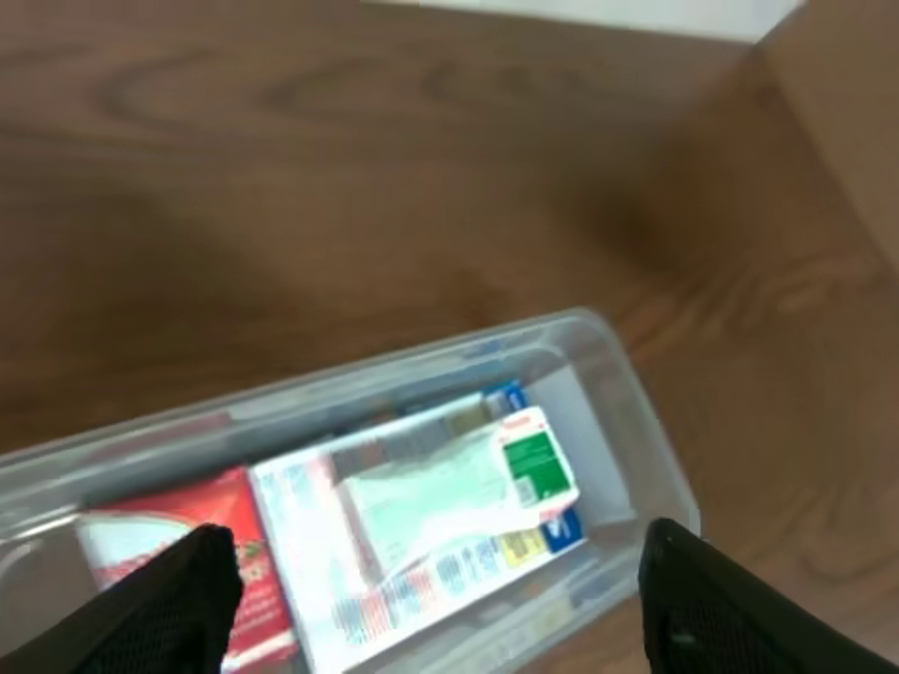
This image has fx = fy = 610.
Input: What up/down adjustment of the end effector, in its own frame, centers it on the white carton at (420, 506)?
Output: 4.9 inches down.
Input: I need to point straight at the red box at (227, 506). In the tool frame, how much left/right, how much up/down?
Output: 3.4 inches left, then 4.4 inches down.
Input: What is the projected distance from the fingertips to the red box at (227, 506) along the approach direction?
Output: About 5.4 inches.
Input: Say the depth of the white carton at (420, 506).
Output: About 11.3 inches.
